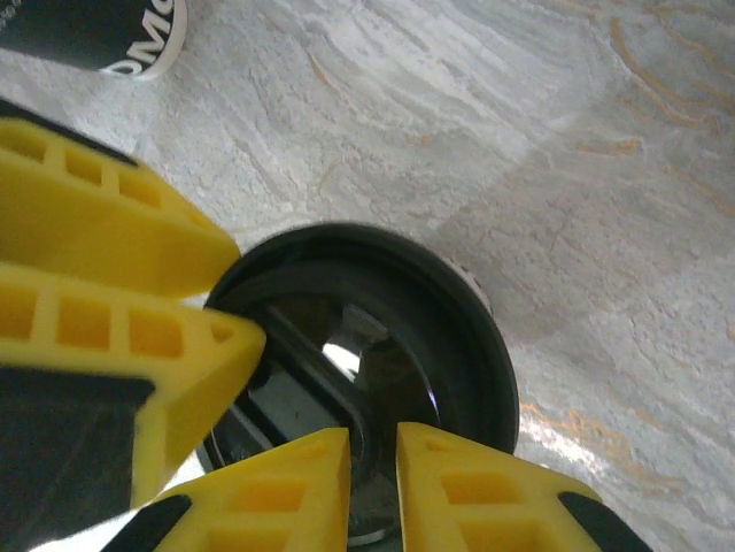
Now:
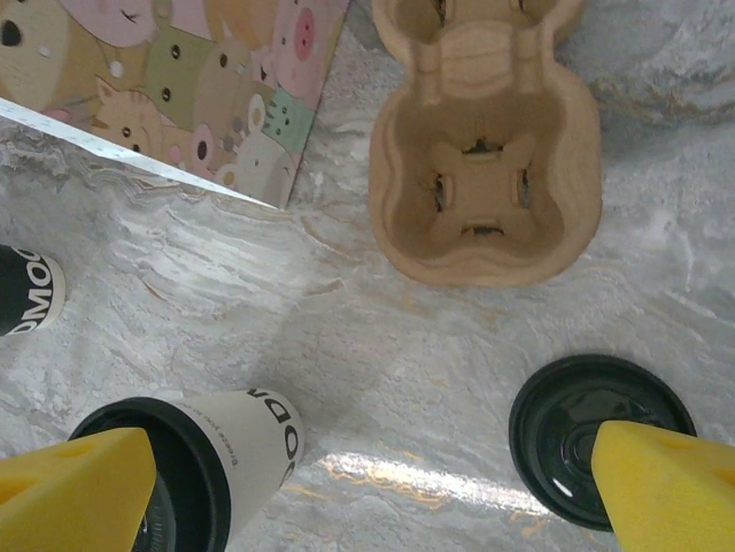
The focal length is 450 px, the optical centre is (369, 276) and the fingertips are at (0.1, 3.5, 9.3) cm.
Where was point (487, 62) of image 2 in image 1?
out of view
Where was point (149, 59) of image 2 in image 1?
out of view
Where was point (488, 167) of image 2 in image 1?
out of view
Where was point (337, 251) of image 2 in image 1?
[654, 93]
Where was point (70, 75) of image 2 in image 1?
out of view
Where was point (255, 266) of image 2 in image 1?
[500, 78]
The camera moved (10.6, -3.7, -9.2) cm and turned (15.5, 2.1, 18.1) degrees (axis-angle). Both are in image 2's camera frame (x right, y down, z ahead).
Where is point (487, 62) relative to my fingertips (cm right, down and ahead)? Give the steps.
Match in image 1: out of view, so can't triangulate
Depth ≈ 20.9 cm
Right of the camera = (x − centre x) × depth / focal length = (487 − 369) × 20.9 / 450 = 5.5 cm
Down from the camera = (y − centre y) × depth / focal length = (62 − 276) × 20.9 / 450 = -9.9 cm
Offset = (right, down, depth) − fingertips = (5.5, -9.9, 20.9) − (0.1, 3.5, 9.3) = (5.4, -13.4, 11.6) cm
Between the fingers? no
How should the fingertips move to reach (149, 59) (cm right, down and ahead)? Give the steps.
Match in image 1: out of view, so can't triangulate
Depth ≈ 17.3 cm
Right of the camera ≈ -8.5 cm
Down from the camera ≈ -8.5 cm
Offset = (right, down, depth) − fingertips = (-8.5, -8.5, 17.3) − (0.1, 3.5, 9.3) = (-8.6, -12.0, 8.0) cm
Between the fingers? no
